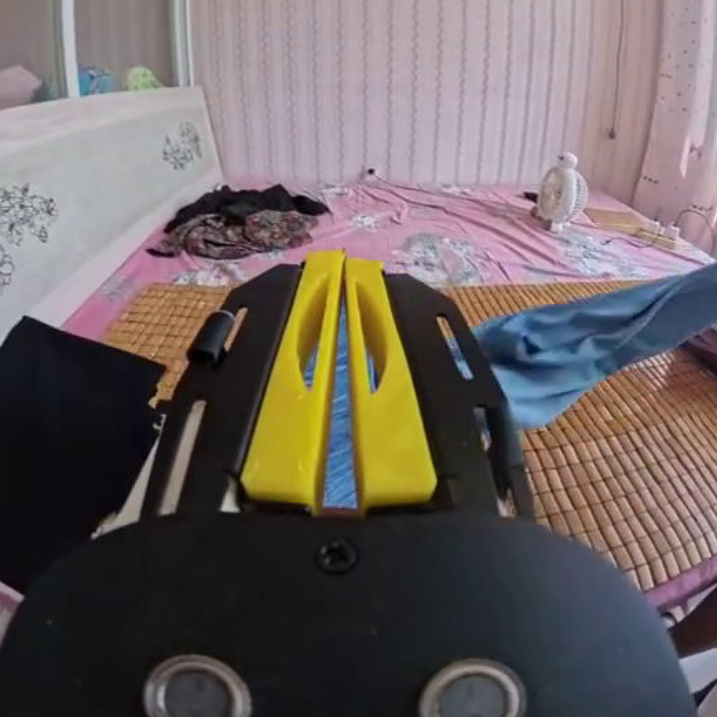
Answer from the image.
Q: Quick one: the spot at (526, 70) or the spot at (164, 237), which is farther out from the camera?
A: spot at (526, 70)
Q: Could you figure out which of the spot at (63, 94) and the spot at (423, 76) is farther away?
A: spot at (423, 76)
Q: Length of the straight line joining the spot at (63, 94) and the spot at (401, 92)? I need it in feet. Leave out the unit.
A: 5.9
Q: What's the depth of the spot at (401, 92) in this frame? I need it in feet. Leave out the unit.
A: 6.2
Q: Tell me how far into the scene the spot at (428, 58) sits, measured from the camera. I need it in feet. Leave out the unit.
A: 5.7
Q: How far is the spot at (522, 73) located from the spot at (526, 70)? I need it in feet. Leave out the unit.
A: 0.1
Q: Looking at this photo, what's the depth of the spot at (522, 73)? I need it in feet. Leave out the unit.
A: 5.8
